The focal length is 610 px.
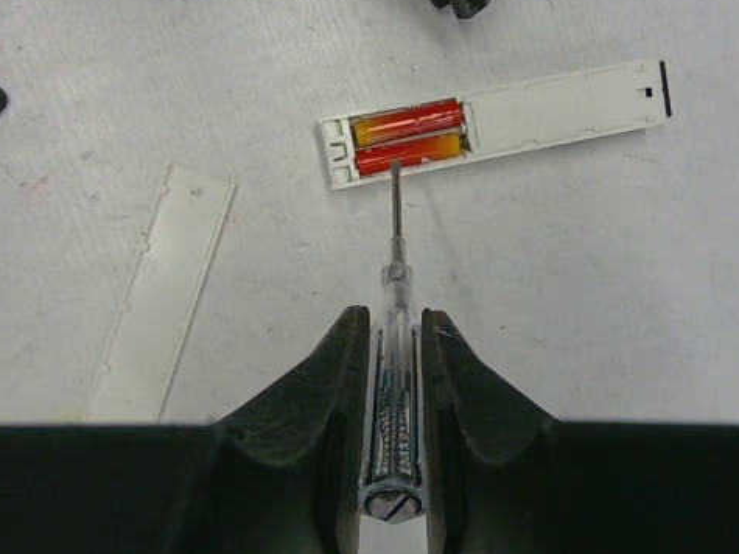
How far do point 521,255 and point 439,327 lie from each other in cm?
16.1

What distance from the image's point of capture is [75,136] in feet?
0.82

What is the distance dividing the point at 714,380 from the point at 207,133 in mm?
269

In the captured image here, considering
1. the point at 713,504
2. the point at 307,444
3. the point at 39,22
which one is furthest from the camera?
the point at 39,22

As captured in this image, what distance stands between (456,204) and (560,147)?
0.06m

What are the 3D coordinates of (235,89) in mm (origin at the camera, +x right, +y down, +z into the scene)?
(-55, -77, 253)

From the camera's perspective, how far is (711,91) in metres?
0.28

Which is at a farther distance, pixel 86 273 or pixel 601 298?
pixel 601 298

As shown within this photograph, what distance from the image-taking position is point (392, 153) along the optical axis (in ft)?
0.80

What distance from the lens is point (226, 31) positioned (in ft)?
0.82

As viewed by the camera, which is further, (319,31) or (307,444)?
(319,31)

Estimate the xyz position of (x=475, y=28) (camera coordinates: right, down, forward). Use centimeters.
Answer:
(4.6, -10.8, 26.0)

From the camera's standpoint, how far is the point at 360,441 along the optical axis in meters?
0.10

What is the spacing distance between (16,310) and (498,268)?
20.4cm

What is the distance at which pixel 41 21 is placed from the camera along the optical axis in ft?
0.79

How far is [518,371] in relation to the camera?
0.29 metres

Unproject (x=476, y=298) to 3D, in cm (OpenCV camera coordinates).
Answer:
(4.9, 0.9, 27.8)

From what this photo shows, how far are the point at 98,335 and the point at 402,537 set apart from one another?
0.16 m

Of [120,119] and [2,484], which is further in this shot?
[120,119]

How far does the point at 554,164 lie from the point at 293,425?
0.23 m

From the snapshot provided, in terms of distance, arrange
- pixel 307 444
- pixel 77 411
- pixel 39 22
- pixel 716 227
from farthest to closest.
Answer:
pixel 716 227
pixel 77 411
pixel 39 22
pixel 307 444

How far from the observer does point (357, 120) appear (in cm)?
23.9

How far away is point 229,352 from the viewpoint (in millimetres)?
269
